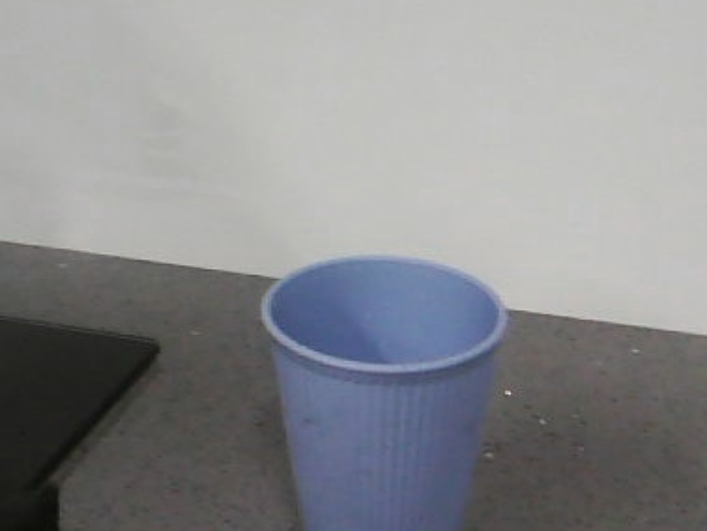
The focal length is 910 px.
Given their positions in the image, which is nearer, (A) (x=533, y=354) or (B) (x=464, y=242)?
(A) (x=533, y=354)

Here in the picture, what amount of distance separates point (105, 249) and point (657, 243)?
34.3cm

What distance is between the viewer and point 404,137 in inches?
20.57

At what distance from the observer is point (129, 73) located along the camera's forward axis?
545mm

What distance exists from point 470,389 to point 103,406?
0.213 m

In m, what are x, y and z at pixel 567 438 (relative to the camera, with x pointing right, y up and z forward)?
(0.101, -0.081, 0.424)

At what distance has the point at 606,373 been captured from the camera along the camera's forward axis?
1.549 feet

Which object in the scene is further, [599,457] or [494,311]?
[599,457]

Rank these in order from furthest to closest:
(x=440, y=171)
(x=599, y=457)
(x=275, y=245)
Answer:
(x=275, y=245) → (x=440, y=171) → (x=599, y=457)

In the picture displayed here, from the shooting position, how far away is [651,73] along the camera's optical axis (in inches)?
18.78

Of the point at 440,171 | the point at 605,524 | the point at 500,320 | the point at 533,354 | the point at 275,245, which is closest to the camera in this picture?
the point at 500,320

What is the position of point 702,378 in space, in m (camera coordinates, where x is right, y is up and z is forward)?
(0.182, -0.059, 0.469)

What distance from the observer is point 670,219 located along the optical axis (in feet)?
1.660

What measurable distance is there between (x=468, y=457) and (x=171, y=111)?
0.322 metres

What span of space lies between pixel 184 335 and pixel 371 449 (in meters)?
0.241

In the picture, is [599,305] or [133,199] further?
[133,199]

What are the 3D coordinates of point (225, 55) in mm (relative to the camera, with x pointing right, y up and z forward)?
(-72, 118, 527)

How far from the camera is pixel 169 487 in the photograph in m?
0.389

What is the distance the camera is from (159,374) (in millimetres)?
470

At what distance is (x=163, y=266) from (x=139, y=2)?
0.158 m

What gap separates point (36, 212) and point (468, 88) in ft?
0.952

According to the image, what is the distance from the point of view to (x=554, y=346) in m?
0.494

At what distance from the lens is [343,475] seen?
296mm
